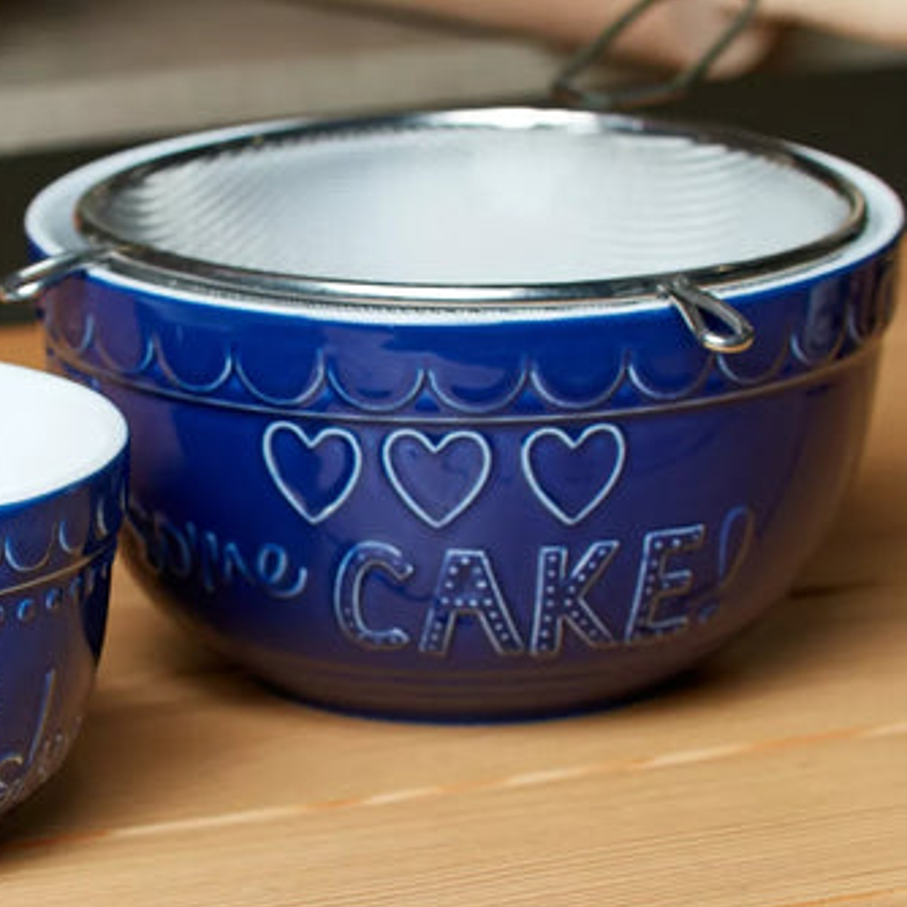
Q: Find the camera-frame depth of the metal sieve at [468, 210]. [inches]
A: About 46.0 inches
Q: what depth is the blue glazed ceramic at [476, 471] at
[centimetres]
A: About 101.6 centimetres
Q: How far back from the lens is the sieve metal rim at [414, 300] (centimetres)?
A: About 100.5 centimetres
